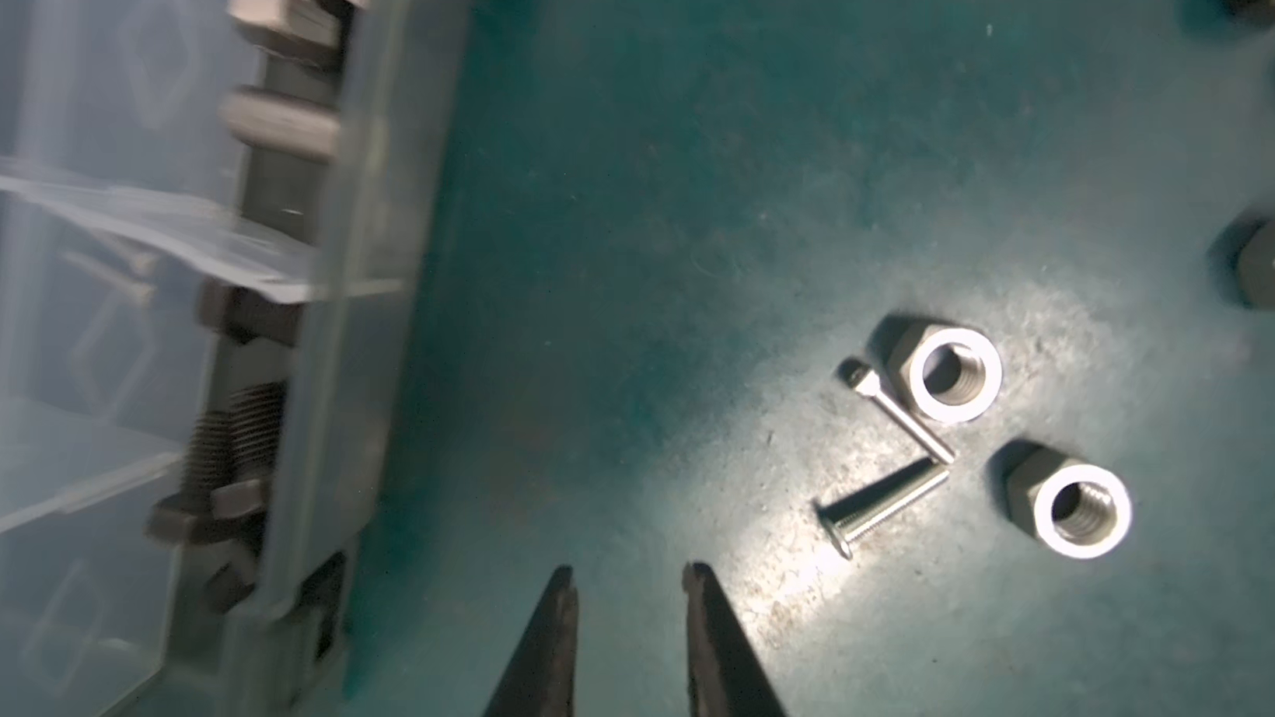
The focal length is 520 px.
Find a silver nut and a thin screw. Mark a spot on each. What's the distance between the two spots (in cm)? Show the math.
Silver nut: pixel (1067, 497), depth ≈ 14.5 cm
Thin screw: pixel (864, 380), depth ≈ 14.6 cm
Difference across the image ≈ 6.3 cm
Depth difference = 14.6 - 14.5 = 0.1 cm
Total distance = sqrt(difference across the image^2 + depth difference^2) = sqrt(6.3^2 + 0.1^2) = 6.3 cm
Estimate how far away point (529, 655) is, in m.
0.071
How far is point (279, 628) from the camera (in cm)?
12.5
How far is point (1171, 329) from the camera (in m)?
0.142
